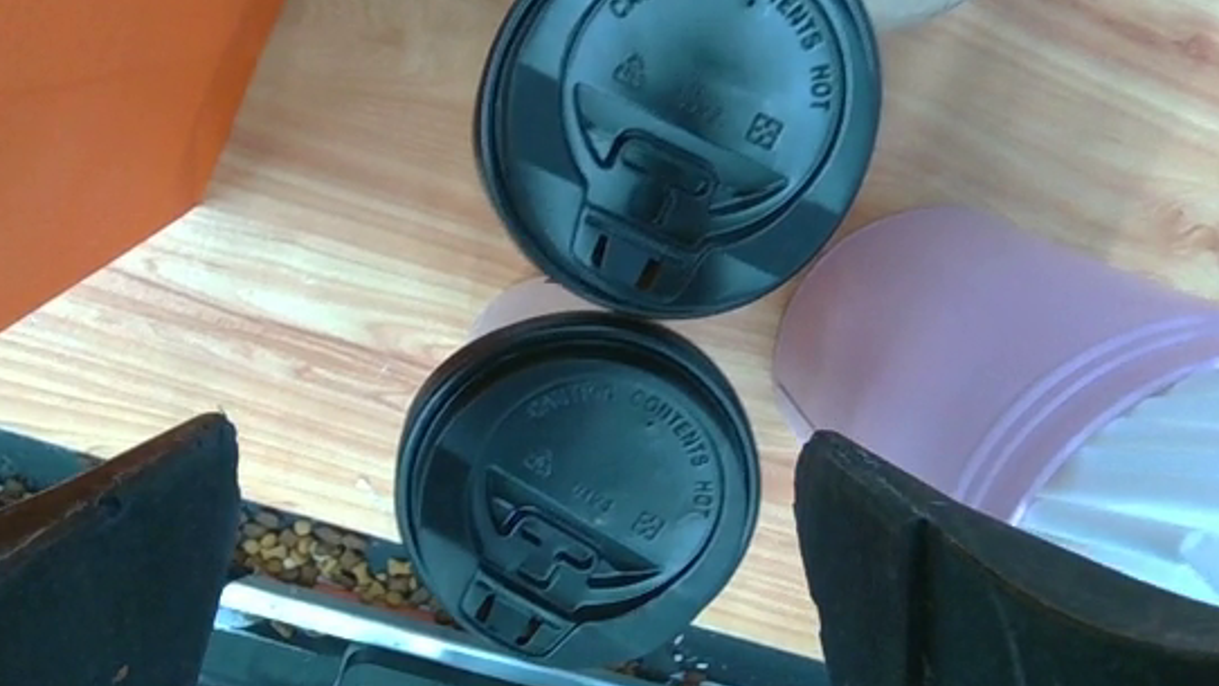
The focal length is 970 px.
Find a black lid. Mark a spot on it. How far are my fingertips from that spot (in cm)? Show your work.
Where the fingertips would meet: pixel (514, 440), depth ≈ 14.9 cm
Black lid: pixel (678, 102), depth ≈ 20.2 cm
Ahead = object depth − fingertip depth = 20.2 − 14.9 = 5.3 cm
Right of the fingertips ≈ 3.2 cm
Down from the fingertips ≈ -6.4 cm
Straight-line distance = √(ahead² + right² + down²) = √(5.3² + 3.2² + (-6.4)²) = 8.9 cm
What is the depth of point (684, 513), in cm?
22.8
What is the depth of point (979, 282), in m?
0.257
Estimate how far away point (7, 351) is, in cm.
32.9
